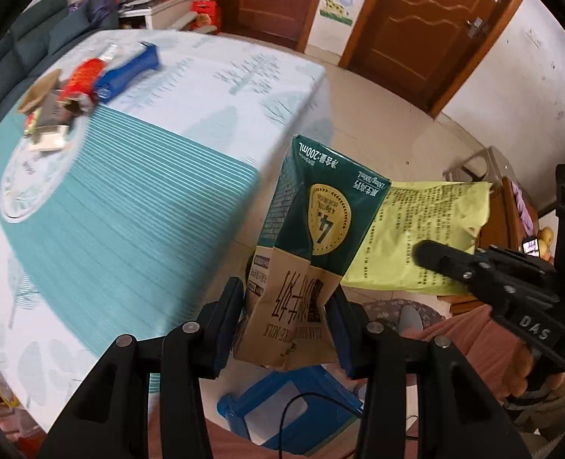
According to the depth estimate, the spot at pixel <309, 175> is 3.5 inches from the camera.
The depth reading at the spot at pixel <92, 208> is 7.3 inches.
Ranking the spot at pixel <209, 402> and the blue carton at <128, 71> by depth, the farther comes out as the spot at pixel <209, 402>.
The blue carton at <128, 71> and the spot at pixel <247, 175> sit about 10.1 inches from each other.
